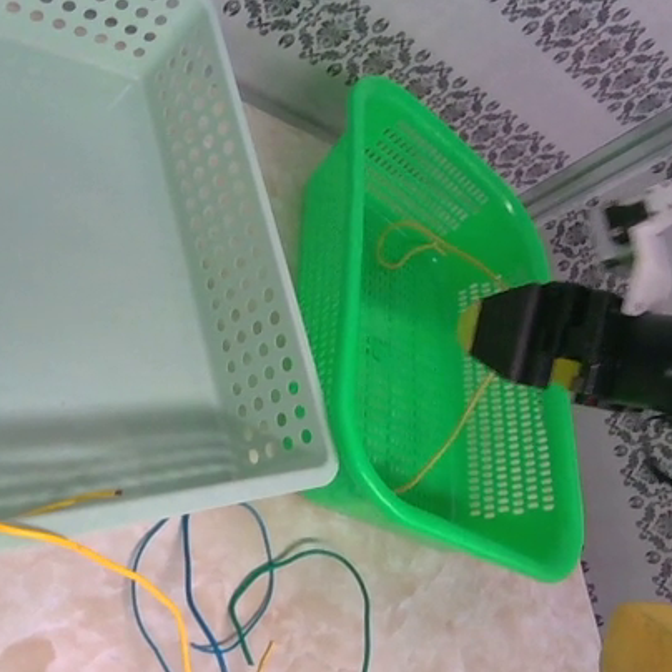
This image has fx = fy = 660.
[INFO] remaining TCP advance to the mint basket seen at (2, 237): 0.30 metres.
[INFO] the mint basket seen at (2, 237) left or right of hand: Left.
